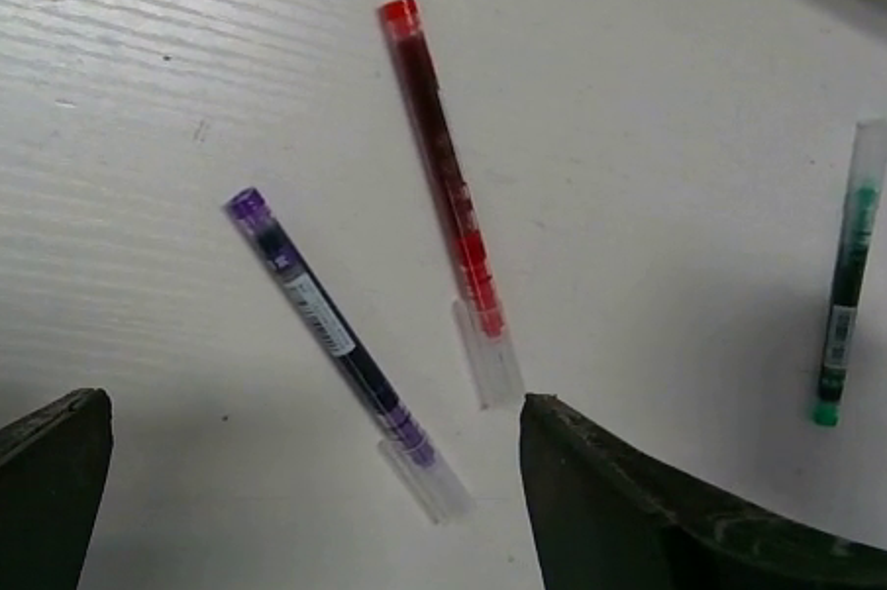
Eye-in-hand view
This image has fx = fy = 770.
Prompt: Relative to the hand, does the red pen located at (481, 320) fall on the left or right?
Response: Right!

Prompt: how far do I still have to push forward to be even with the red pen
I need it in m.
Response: Something like 0.086 m.

